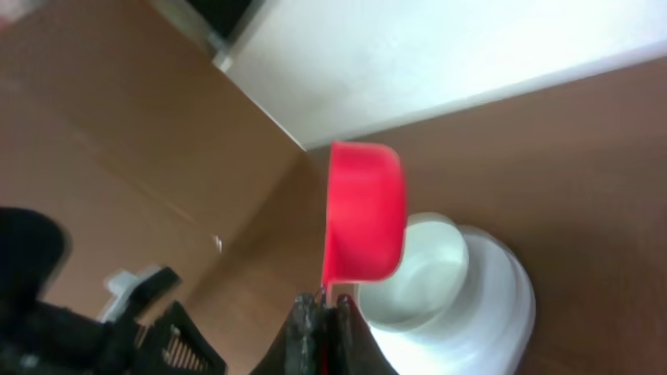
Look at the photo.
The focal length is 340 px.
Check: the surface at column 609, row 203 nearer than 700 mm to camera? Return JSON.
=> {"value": true}
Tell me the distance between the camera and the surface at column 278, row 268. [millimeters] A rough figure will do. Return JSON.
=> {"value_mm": 683}
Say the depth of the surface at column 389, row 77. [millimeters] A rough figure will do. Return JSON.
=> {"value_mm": 678}
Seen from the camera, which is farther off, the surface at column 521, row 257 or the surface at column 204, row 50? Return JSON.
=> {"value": "surface at column 204, row 50"}
